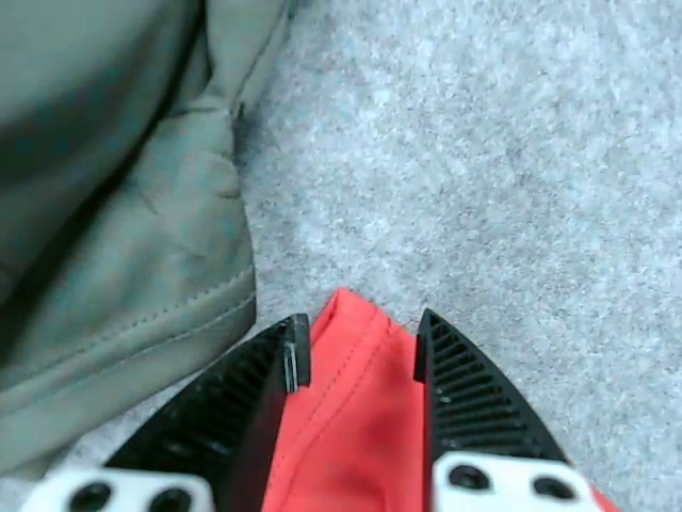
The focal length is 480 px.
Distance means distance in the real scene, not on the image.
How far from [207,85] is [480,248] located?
0.304 ft

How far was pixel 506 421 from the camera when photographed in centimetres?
8.9

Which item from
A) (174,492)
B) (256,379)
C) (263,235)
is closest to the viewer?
(174,492)

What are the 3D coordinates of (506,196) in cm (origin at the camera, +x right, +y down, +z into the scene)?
(5.6, -1.6, 15.2)

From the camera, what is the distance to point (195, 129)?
0.394 ft

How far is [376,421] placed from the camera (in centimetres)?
14.0

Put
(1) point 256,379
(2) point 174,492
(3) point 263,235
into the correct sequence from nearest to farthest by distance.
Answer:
(2) point 174,492, (1) point 256,379, (3) point 263,235

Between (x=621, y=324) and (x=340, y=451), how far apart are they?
10.8cm

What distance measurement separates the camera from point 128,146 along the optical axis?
0.381ft

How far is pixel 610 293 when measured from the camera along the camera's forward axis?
166 millimetres

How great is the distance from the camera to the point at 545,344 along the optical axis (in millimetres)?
163

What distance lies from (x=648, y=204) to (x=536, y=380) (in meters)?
0.071

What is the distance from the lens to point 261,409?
0.317 feet

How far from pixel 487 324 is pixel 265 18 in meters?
0.111

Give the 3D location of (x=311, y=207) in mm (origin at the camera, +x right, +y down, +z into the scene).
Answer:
(-5, -12, 138)

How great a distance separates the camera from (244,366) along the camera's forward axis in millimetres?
107

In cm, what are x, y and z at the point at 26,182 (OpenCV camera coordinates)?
(-6.4, -1.4, 10.3)

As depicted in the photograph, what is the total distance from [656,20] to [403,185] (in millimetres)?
103

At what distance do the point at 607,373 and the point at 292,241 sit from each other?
0.401ft

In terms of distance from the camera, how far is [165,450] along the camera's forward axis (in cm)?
8.3

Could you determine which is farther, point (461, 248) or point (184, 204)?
point (461, 248)

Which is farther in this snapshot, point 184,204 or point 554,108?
point 554,108
